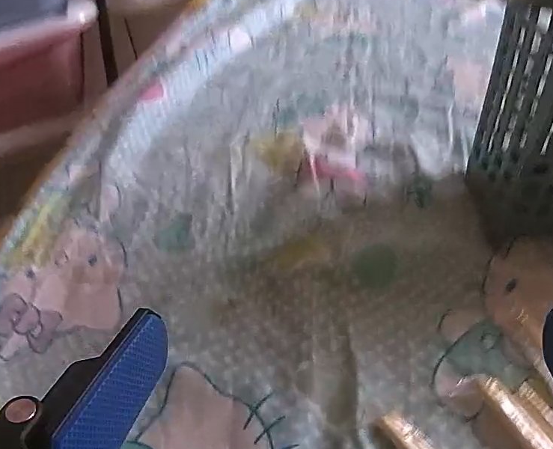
[request] Determine whether the cartoon-print tablecloth at (x=230, y=193) is positioned at a distance of less than 0.63m from the camera. Yes or no?
[reply] Yes.
[request] Determine whether the point at (x=411, y=340) is positioned at a distance of less than 0.5m from the camera. Yes or no?
[reply] Yes.
[request] Determine whether the point at (x=0, y=158) is positioned at a distance of less than 1m from the camera. Yes or no?
[reply] Yes.
[request] Determine whether the point at (x=72, y=448) is positioned at a distance of less than 0.09m from the camera. Yes or no?
[reply] Yes.
[request] Determine whether the point at (x=60, y=8) is positioned at a distance of less than 0.8m from the camera. Yes or no?
[reply] Yes.
[request] Determine whether the point at (x=60, y=267) is positioned at a distance of less than 0.4m from the camera. Yes or no?
[reply] Yes.
[request] How far from the camera would you say the point at (x=43, y=83) is?
[reply] 0.600m.
[request] distance camera the point at (x=291, y=176)
[reply] 0.271m.
